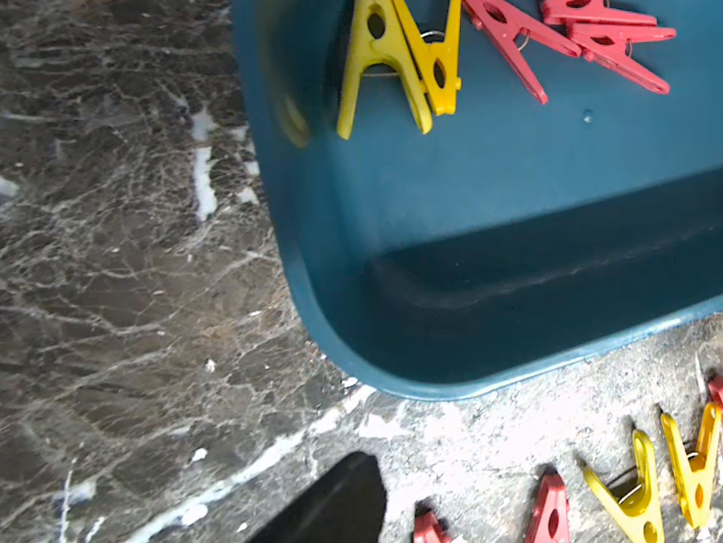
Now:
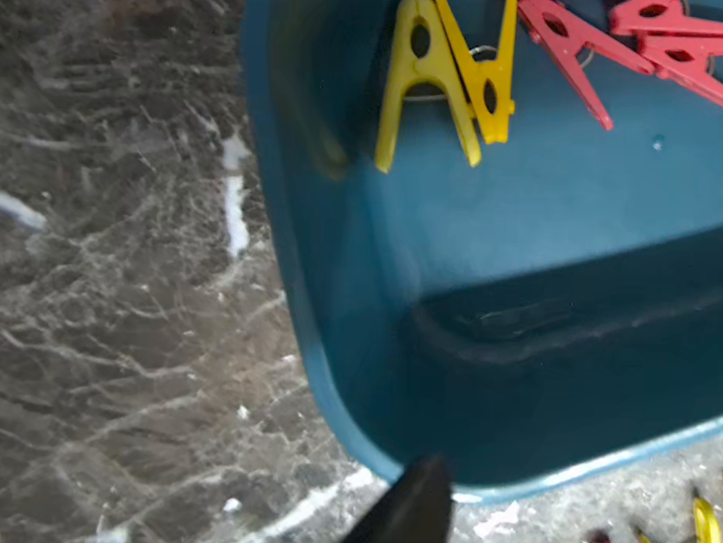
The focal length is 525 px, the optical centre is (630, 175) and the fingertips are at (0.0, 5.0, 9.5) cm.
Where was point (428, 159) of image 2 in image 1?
[383, 130]
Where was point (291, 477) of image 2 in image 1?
[258, 425]
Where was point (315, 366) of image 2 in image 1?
[304, 303]
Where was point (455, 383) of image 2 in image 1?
[414, 326]
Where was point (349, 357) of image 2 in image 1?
[329, 298]
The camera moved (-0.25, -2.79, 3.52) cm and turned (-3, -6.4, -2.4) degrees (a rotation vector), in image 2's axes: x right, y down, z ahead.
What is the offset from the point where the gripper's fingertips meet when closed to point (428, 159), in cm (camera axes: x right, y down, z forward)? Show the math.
In image 1: (383, 130)
Lens distortion: small
Without the rotation = (383, 130) rotated by (3, 6.4, 2.4) degrees = (453, 96)
Parallax in y = 96 - 159 = -63 px
Pixels from centre = 96 - 175 = -79 px
Depth = (focal length * move down - pixels from centre * move ahead) / parallax = (525 * (-2.79) - (-79) * 3.52) / (-63) = (-1464.75 - (-278.08)) / (-63) = -1186.67 / (-63) = 18.8 cm
Right of the camera = (x - centre x) * depth / focal length = (428 - 630) * 18.8 / 525 = -7.2 cm
Down from the camera = (y - centre y) * depth / focal length = (159 - 175) * 18.8 / 525 = -0.6 cm
Offset = (right, down, depth) - fingertips = (-7.2, -0.6, 18.8) - (0.0, 5.0, 9.5) = (-7.2, -5.6, 9.3) cm
Between the fingers? no
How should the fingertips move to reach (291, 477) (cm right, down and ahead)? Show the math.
In image 1: (258, 425)
Lens distortion: small
Without the rotation = (258, 425) rotated by (3, 6.4, 2.4) degrees = (338, 363)
Parallax in y = 363 - 477 = -114 px
Pixels from centre = 363 - 175 = 188 px
Depth = (focal length * move down - pixels from centre * move ahead) / parallax = (525 * (-2.79) - 188 * 3.52) / (-114) = (-1464.75 - 661.76) / (-114) = -2126.51 / (-114) = 18.7 cm
Right of the camera: about -12.1 cm
Down from the camera: about 10.2 cm
Offset = (right, down, depth) - fingertips = (-12.1, 10.2, 18.7) - (0.0, 5.0, 9.5) = (-12.1, 5.2, 9.2) cm
Between the fingers? no
